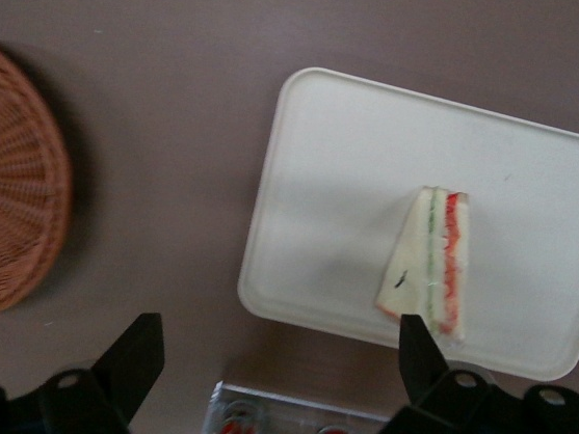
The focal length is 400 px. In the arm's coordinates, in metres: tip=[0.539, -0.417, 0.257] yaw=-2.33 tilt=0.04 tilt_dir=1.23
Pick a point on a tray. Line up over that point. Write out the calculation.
Tray: pixel (557, 194)
Going straight down, the gripper lands at: (309, 197)
Error right in the picture ≈ 0.250 m
Error up in the picture ≈ 0.002 m
Picture right, in the arm's axes = (cos(yaw), sin(yaw)) = (cos(-2.33), sin(-2.33)) = (-0.688, -0.725)
Picture up, in the arm's axes = (-sin(yaw), cos(yaw)) = (0.725, -0.688)
Move = error right · picture right + error up · picture up = 0.250 · (-0.688, -0.725) + 0.002 · (0.725, -0.688) = (-0.171, -0.183) m
New position = tip + move = (0.539, -0.417) + (-0.171, -0.183) = (0.368, -0.600) m
Length of the move = √((-0.171)² + (-0.183)²) = 0.250 m
Already lined up (within 0.02 m)? 0.250 ≥ 0.02, so no
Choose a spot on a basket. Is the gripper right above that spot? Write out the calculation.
Basket: pixel (24, 161)
Going straight down, the gripper lands at: (309, 197)
Error right in the picture ≈ -0.283 m
Error up in the picture ≈ 0.040 m
Picture right, in the arm's axes = (cos(yaw), sin(yaw)) = (cos(-2.33), sin(-2.33)) = (-0.688, -0.725)
Picture up, in the arm's axes = (-sin(yaw), cos(yaw)) = (0.725, -0.688)
Move = error right · picture right + error up · picture up = -0.283 · (-0.688, -0.725) + 0.040 · (0.725, -0.688) = (0.224, 0.178) m
New position = tip + move = (0.539, -0.417) + (0.224, 0.178) = (0.763, -0.239) m
Length of the move = √(0.224² + 0.178²) = 0.286 m
Lined up (within 0.02 m)? 0.286 ≥ 0.02, so no
